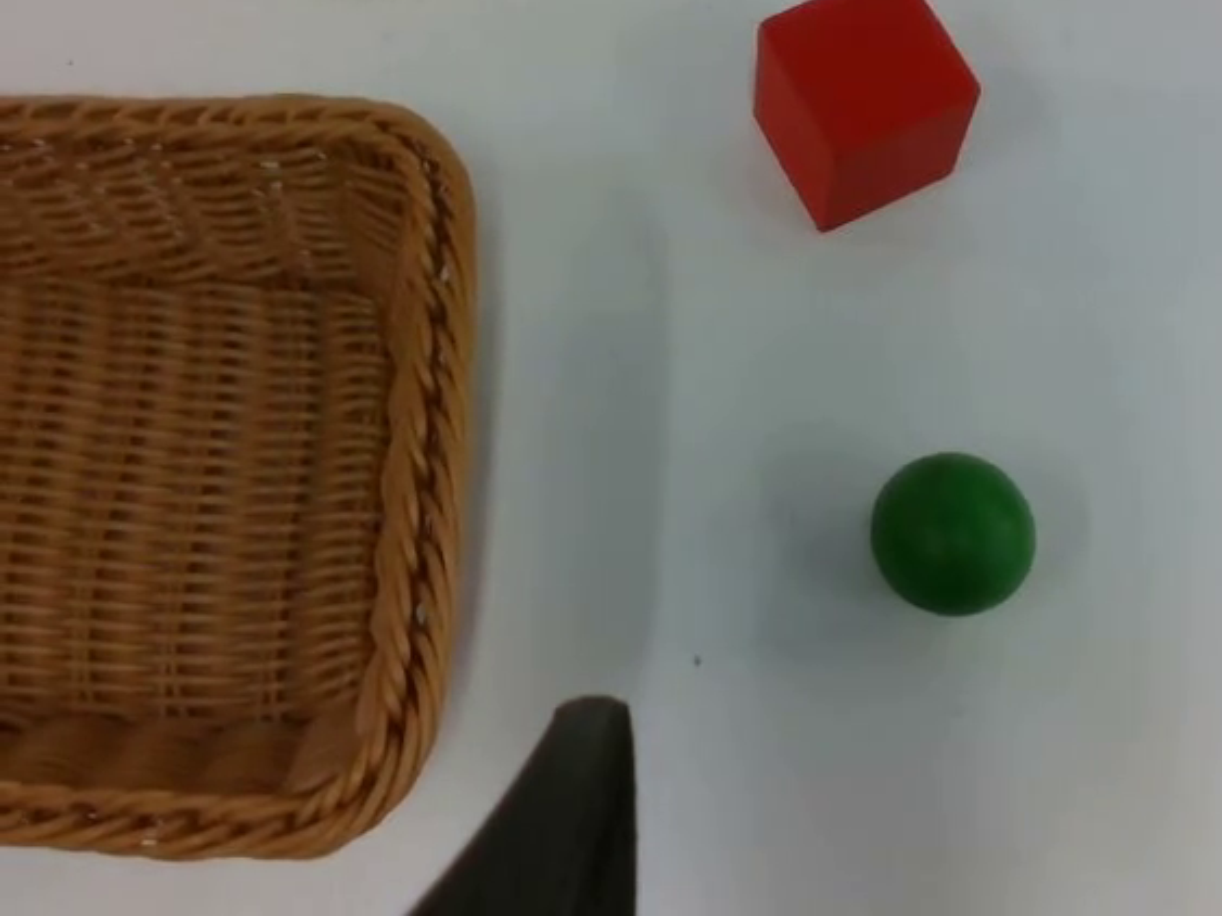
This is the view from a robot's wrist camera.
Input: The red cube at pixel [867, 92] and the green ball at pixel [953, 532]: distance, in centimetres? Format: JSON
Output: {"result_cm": 13.0}
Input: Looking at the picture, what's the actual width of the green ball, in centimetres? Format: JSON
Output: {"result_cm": 4.4}
